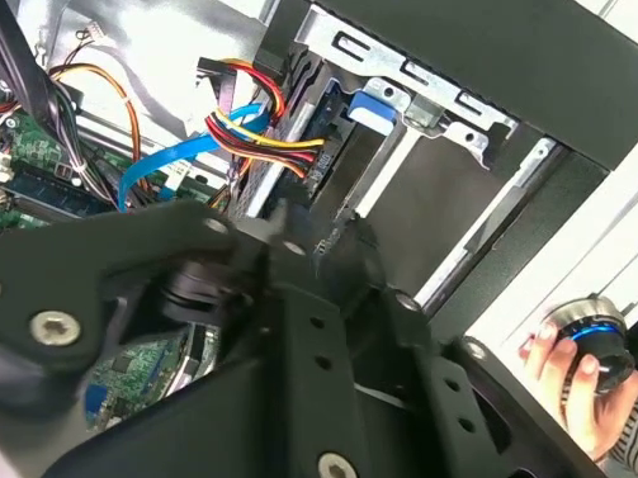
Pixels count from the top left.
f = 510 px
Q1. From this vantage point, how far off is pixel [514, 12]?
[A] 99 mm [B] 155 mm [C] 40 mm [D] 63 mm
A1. B

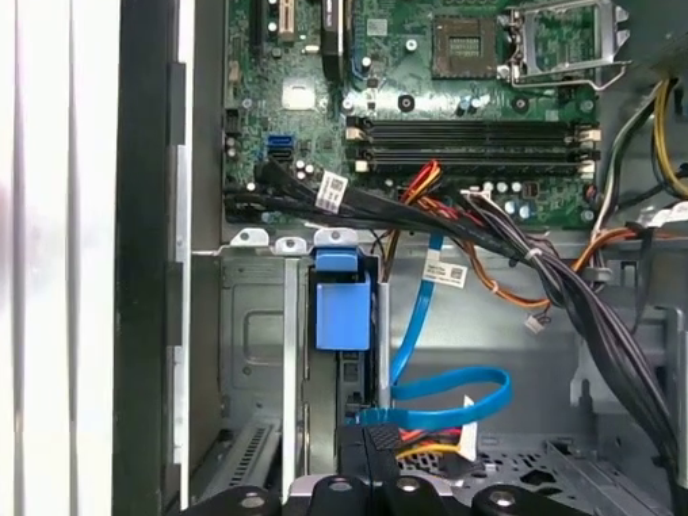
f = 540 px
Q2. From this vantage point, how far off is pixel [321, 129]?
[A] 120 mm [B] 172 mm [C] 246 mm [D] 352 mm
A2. D

